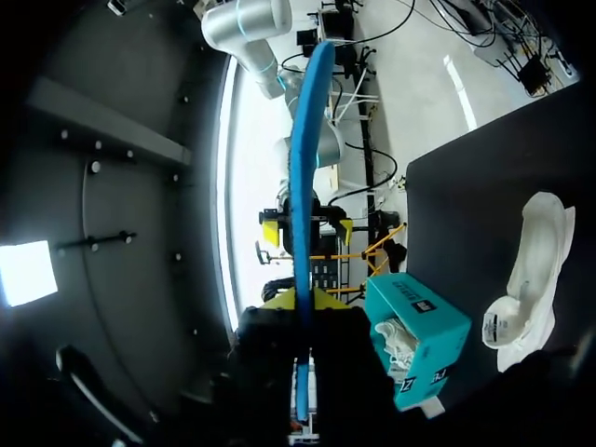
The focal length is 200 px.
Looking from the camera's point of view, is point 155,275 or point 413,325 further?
point 155,275

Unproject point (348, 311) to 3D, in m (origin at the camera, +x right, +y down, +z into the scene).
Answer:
(0.022, 0.042, 0.082)

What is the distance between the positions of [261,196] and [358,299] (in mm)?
2411

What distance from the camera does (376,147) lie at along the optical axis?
110.84 inches

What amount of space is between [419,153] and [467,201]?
66.27 inches

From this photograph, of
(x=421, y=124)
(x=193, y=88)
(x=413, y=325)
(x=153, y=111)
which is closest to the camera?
(x=413, y=325)

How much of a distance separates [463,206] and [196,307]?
383.6 cm

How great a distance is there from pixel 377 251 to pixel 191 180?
3.123 meters

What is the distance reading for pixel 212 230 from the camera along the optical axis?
9.454 feet

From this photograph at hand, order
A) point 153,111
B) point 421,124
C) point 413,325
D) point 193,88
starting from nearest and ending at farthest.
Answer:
point 413,325 < point 421,124 < point 153,111 < point 193,88

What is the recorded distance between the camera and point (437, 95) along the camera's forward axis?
1.123 m

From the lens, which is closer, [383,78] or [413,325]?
[413,325]

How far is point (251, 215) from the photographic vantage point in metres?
3.248

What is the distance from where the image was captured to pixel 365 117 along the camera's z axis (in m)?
2.934

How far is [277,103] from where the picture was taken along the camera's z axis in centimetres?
307.3

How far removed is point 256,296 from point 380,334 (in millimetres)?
3106

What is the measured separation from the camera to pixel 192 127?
2.799 metres

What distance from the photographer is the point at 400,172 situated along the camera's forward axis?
6.986 feet

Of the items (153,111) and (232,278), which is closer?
(153,111)

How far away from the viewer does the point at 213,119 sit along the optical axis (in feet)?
9.248

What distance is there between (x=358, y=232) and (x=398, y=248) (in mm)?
1077

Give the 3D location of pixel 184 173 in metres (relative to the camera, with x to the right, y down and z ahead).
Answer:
(-1.986, -0.781, 2.845)

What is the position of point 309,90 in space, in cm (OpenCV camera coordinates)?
(0.3, -5.5, 7.1)
